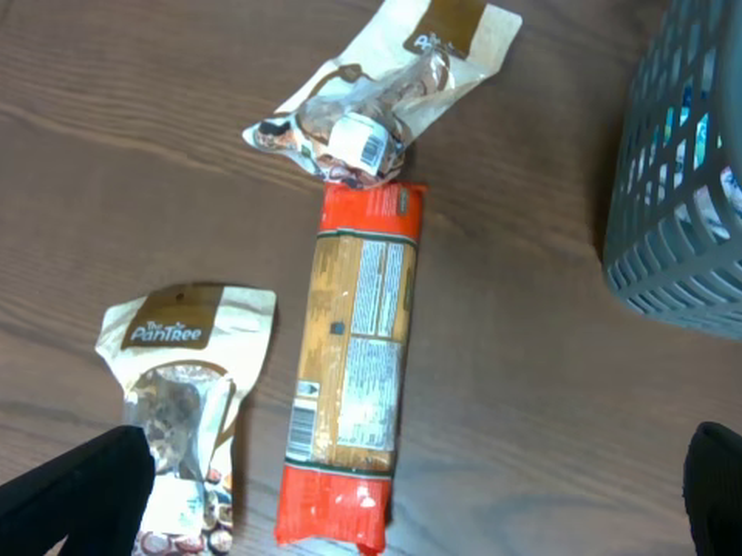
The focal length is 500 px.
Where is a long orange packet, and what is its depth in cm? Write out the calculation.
Position in the image: (359, 309)
Endpoints: (300, 358), (400, 369)
Span in the image = √((400 − 300)² + (369 − 358)²) = 101 px
Actual span ≈ 7.9 cm
Distance from the camera = focal length × actual span / span in the image = 500 × 7.9 / 101 = 39.1 cm
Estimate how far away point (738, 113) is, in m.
0.15
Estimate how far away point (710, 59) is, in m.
0.23
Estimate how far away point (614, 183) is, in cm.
40.7
